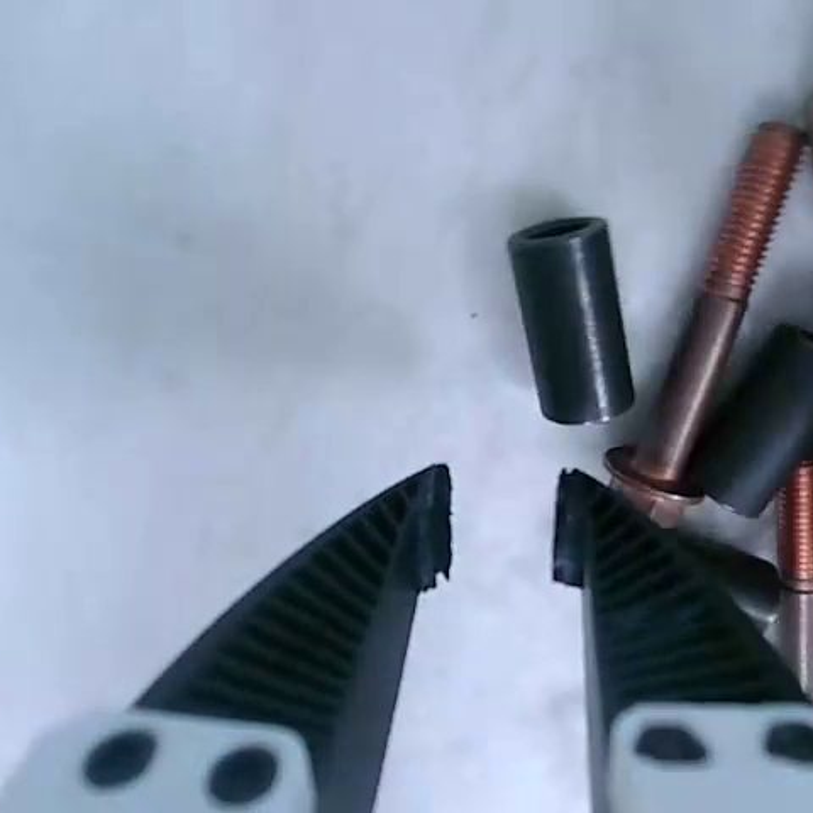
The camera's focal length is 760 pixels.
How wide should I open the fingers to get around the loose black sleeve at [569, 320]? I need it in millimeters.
~17 mm
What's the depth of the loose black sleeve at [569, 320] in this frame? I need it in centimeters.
~13.5 cm
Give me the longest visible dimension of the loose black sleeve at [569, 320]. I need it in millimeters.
~37 mm
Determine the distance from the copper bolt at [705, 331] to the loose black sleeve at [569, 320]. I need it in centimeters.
~2.8 cm
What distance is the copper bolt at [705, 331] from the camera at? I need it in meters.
~0.144 m
